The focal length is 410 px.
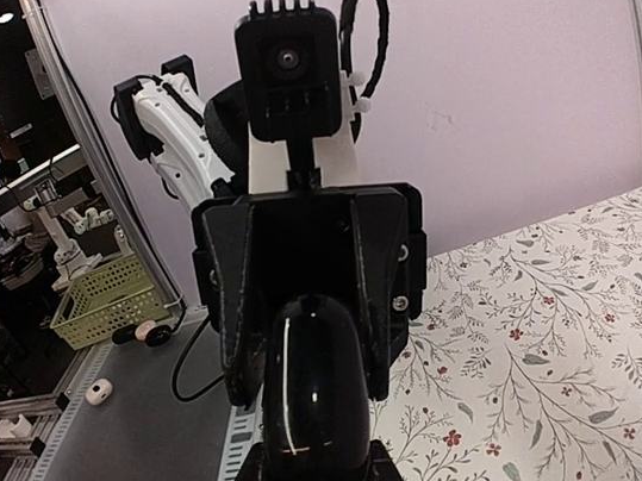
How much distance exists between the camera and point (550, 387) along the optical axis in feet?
1.207

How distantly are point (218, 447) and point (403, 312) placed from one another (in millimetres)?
400

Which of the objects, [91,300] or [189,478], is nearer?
[189,478]

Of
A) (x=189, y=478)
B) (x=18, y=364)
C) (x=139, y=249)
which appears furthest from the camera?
(x=18, y=364)

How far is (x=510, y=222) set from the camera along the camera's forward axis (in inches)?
27.91

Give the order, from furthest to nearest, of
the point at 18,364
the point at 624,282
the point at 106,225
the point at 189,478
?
the point at 18,364, the point at 106,225, the point at 624,282, the point at 189,478

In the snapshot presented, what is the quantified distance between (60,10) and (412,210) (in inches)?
27.79

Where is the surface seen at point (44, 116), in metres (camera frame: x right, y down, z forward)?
(-0.564, -0.259, 0.674)

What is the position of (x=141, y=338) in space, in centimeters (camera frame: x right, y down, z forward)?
(-34.7, 18.9, 71.8)

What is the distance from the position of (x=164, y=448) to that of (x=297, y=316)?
49.9 centimetres

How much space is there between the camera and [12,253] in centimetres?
254.3

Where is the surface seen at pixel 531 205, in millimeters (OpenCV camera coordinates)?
(397, -68, 695)

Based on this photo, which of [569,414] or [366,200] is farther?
[569,414]

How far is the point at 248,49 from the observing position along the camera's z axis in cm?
12.8

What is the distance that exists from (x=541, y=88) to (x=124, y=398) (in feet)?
2.892

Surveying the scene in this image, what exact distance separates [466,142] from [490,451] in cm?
49.2

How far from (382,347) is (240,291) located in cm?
4.4

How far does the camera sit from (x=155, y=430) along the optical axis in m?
0.502

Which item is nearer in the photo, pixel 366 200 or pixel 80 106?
pixel 366 200

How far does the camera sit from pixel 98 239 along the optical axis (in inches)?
45.92

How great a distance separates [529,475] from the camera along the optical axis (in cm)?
29.5

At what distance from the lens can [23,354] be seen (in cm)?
266.9

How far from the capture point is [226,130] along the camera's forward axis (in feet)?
0.759
